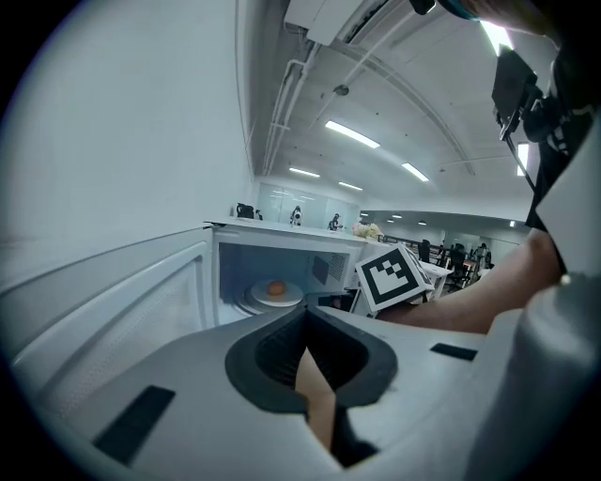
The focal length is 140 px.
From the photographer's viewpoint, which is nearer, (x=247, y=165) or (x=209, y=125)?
(x=209, y=125)

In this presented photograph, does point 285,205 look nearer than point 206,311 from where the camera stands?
No

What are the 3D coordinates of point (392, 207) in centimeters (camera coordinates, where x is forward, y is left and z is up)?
(505.8, -360.8, 125.9)

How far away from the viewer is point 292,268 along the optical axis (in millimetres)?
545

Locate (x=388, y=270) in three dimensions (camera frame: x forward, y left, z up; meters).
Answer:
(0.145, -0.097, -0.036)

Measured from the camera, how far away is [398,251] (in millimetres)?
148

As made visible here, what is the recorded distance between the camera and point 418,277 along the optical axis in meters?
0.12

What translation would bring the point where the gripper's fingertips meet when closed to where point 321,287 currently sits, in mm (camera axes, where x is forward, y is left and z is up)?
(313, -50, -97)

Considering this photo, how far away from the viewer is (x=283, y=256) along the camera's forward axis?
53.3 cm

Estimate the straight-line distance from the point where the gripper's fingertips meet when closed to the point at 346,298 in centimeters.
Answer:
9.3

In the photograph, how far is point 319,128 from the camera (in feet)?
10.41

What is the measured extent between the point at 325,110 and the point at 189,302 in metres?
3.81

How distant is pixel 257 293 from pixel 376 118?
3.85m

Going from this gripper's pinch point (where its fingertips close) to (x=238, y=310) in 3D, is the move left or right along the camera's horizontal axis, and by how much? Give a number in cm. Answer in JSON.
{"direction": "left", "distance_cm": 16.5}

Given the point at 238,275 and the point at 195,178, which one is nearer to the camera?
the point at 238,275

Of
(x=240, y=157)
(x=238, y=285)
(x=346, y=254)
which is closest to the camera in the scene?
(x=346, y=254)

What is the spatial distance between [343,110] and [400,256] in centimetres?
366.2

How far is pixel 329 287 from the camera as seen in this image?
385 mm

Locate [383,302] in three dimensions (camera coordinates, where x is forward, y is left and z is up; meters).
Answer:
(0.132, -0.086, -0.068)

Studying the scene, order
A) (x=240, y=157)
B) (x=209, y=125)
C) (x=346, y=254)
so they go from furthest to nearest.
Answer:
(x=240, y=157) > (x=209, y=125) > (x=346, y=254)

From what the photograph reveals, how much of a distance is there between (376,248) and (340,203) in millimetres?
5673

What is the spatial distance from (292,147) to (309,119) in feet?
5.19

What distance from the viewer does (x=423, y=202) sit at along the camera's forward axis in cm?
420.7

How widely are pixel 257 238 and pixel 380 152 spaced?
4854 mm

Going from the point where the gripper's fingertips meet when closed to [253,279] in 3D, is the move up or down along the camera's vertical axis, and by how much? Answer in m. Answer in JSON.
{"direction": "down", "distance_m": 0.092}

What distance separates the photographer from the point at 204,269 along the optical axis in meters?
0.18

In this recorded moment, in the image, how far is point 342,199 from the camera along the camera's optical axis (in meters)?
5.59
